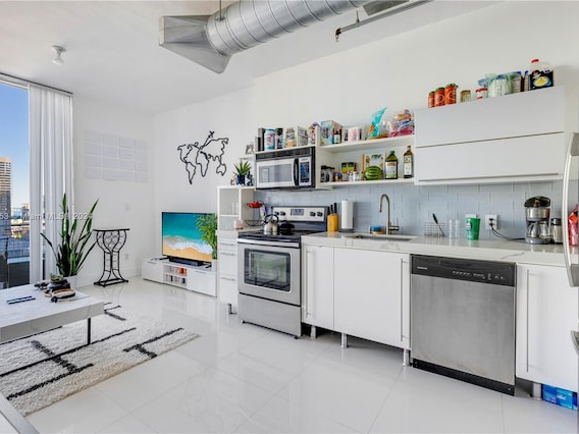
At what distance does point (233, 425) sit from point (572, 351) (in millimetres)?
2007

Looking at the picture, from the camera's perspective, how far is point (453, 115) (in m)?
2.41

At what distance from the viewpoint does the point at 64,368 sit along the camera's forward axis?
2.31 metres

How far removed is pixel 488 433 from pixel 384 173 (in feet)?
6.64

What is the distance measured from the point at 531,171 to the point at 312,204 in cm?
200

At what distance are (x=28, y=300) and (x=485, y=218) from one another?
12.6ft

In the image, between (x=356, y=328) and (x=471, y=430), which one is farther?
(x=356, y=328)

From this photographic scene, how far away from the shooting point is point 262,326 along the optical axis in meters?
3.14

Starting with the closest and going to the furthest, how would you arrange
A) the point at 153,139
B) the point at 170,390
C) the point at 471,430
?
the point at 471,430 < the point at 170,390 < the point at 153,139

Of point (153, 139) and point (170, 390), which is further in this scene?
point (153, 139)

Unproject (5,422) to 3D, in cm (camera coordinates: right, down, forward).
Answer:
(-107, 77, 117)

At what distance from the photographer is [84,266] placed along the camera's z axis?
473 centimetres

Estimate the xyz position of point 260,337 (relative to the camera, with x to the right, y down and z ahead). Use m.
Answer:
(-0.27, 1.13, 2.92)

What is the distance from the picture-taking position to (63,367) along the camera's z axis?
2327mm

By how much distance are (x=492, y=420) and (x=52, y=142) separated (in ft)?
18.3

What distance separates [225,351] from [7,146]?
13.0 feet

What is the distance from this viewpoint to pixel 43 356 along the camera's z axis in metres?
2.49

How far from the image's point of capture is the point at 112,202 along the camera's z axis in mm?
5061

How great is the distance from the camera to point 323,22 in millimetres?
2731

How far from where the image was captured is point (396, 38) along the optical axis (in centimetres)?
299

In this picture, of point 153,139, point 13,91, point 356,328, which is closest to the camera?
point 356,328

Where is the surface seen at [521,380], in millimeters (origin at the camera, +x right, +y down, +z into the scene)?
(1565, 1104, 2114)

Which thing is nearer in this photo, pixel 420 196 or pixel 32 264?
pixel 420 196
